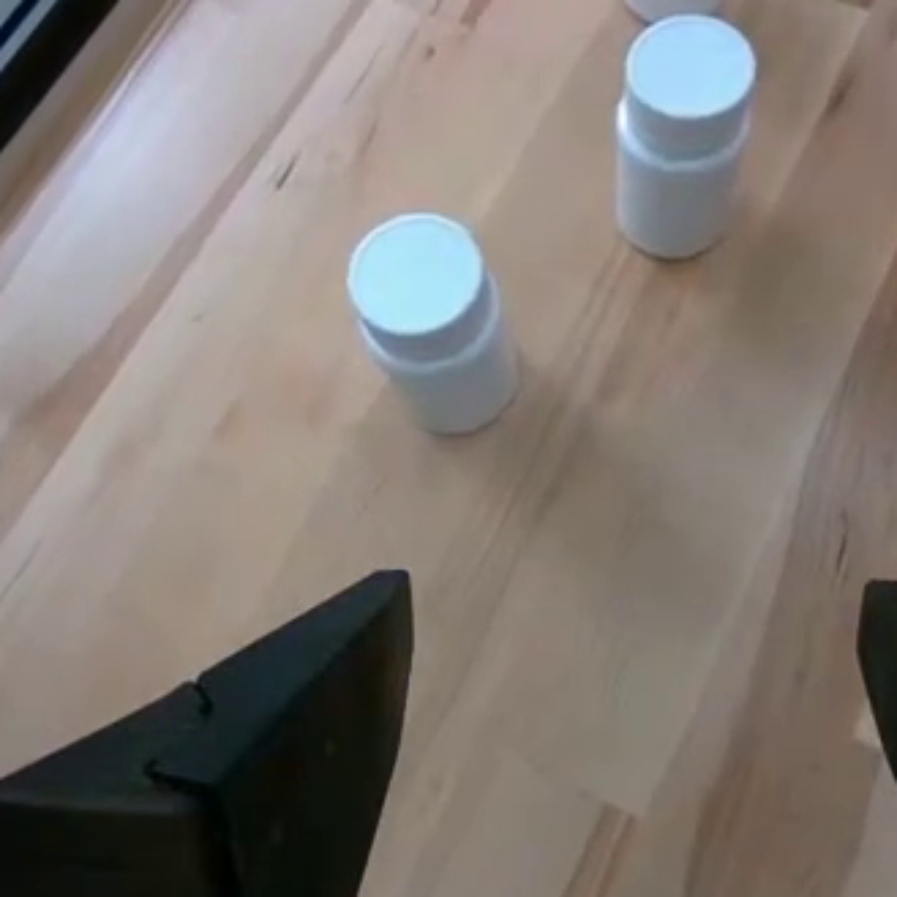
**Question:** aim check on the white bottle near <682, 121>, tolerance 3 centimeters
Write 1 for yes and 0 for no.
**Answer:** 0

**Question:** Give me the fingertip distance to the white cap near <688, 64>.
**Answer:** around 18.6 centimeters

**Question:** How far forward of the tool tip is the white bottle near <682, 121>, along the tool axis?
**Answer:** around 15.8 centimeters

